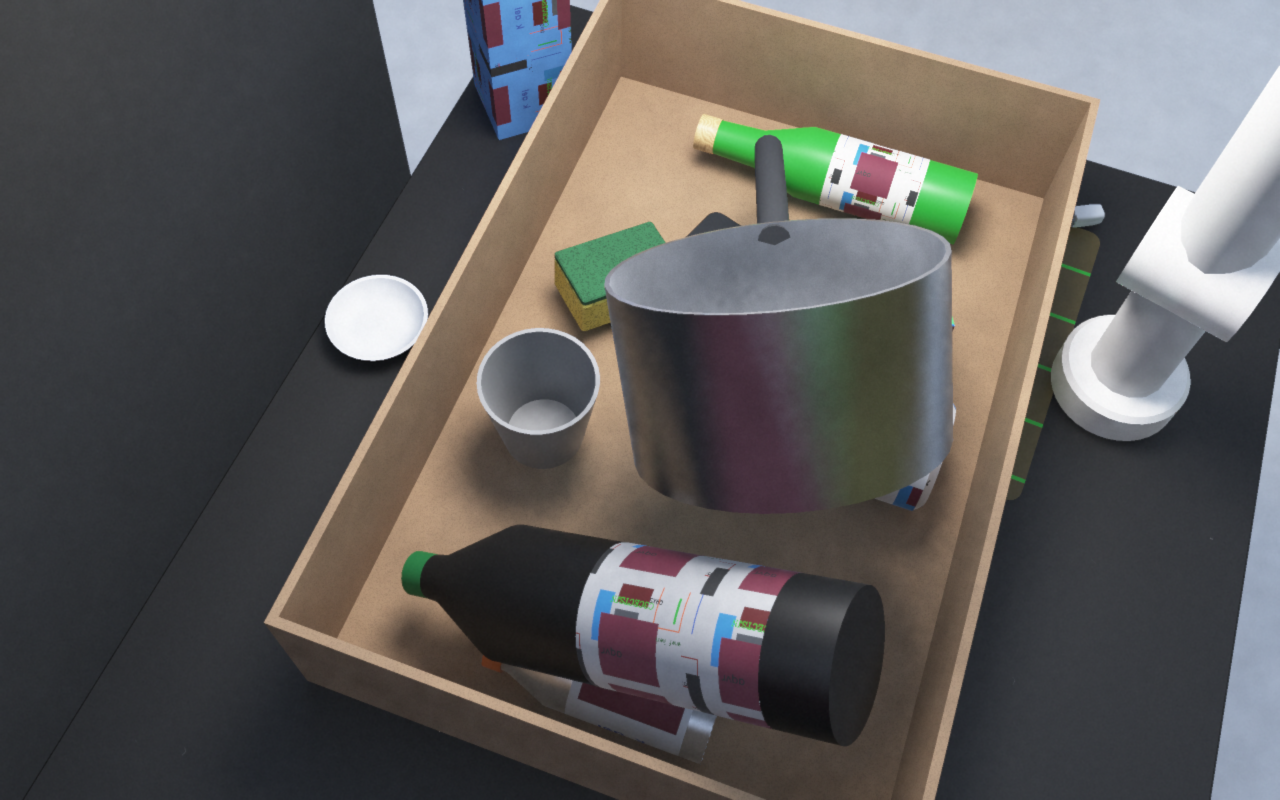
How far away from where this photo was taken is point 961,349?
0.97 meters

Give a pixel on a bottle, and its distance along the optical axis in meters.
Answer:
[853, 174], 0.982 meters

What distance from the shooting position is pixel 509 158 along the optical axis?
1055mm

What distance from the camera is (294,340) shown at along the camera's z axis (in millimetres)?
1357

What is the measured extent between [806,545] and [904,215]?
0.954 ft

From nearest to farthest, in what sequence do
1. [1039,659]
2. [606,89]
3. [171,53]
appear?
[1039,659], [171,53], [606,89]

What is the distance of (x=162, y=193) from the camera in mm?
1028

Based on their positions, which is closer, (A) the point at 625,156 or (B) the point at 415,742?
(B) the point at 415,742

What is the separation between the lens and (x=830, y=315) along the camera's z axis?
617mm

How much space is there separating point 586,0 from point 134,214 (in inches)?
51.06

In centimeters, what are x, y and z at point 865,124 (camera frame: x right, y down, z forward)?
(19.4, -23.7, 104.4)

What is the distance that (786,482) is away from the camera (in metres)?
0.65

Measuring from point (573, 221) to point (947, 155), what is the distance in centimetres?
32.5

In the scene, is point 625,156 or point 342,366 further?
point 625,156

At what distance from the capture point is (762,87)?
3.446ft

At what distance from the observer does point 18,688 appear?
107.1 cm

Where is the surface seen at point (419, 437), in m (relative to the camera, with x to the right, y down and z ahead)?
(-0.158, 0.027, 0.874)

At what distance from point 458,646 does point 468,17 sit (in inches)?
20.40

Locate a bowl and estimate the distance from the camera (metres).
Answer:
[376,317], 0.968 metres
